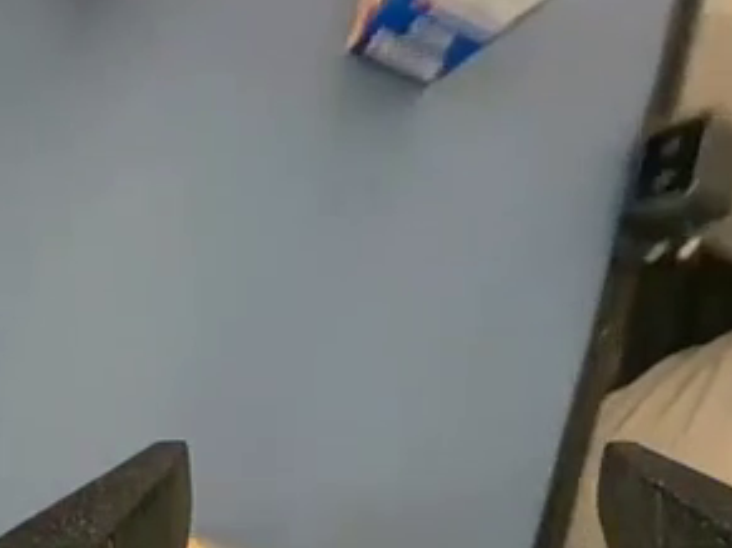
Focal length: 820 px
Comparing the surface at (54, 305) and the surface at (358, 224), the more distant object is the surface at (358, 224).
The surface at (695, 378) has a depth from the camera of 31 inches.
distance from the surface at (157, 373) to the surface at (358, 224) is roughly 4 inches
